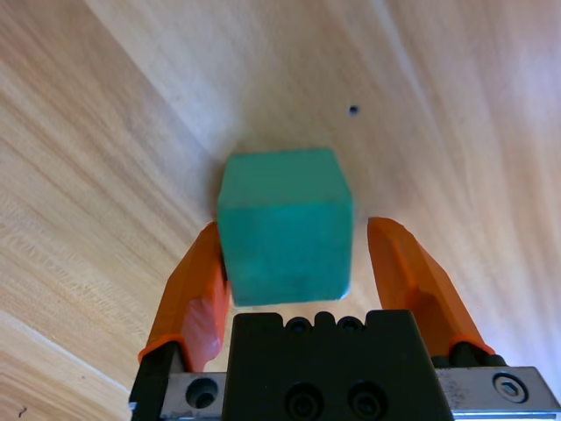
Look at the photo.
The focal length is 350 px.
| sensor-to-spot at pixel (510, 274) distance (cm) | 17 |
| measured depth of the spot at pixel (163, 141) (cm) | 13 |
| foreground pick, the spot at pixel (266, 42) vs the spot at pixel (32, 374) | spot at pixel (266, 42) |
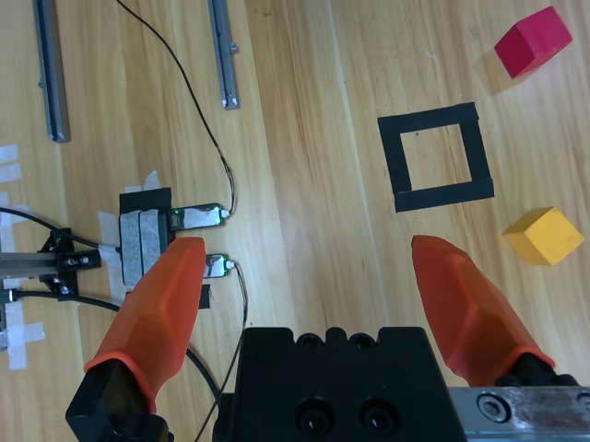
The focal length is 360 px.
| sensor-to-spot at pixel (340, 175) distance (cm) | 38 |
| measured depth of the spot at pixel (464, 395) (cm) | 8 |
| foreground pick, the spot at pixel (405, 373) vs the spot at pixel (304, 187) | spot at pixel (405, 373) |
